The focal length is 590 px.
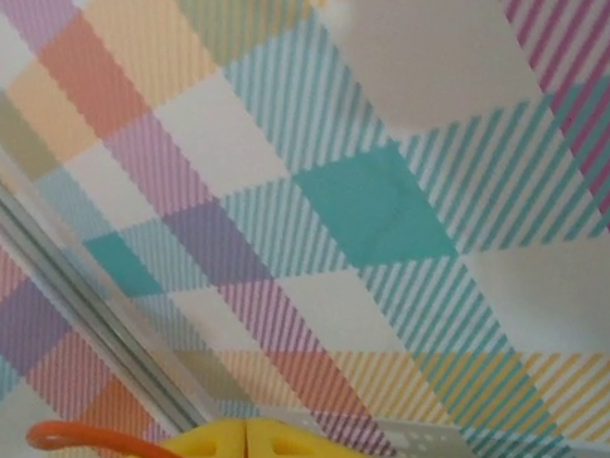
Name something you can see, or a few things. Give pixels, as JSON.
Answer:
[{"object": "thin orange wire", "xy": [139, 445]}]

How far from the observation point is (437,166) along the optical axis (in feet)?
1.16

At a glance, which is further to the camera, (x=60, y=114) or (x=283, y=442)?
(x=60, y=114)

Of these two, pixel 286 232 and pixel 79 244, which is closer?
pixel 286 232

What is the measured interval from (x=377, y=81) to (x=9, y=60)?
35.1 cm

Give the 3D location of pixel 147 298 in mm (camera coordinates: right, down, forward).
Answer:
(-182, 80, 664)

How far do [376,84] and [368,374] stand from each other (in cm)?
28.4

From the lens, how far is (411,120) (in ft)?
1.12

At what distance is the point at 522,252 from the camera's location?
361mm

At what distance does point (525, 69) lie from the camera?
292mm

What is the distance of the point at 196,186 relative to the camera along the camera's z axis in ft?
1.57

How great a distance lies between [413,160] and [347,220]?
0.08 m

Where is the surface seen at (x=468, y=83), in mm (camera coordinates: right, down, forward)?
(83, -74, 310)

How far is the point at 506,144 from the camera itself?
0.32m

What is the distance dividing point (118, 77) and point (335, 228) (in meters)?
0.20

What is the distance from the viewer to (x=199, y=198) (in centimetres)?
49.0

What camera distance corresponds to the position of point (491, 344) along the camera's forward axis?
42.5cm

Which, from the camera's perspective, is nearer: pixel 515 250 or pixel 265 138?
pixel 515 250
